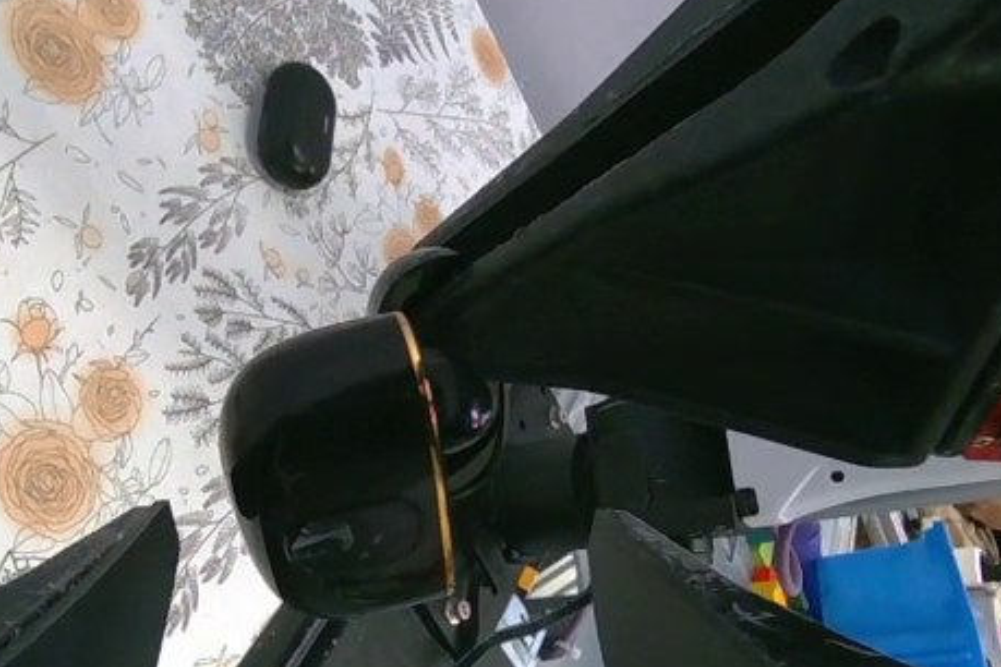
> What gripper opening do I need for the glossy black oval charging case at (299,96)? In cm, please. Answer in a sentence.
The real width of the glossy black oval charging case at (299,96) is roughly 3.7 centimetres.
> i need the depth for the glossy black oval charging case at (299,96)
In cm, please. Answer in a sentence.
The camera depth at the glossy black oval charging case at (299,96) is 45.2 centimetres.
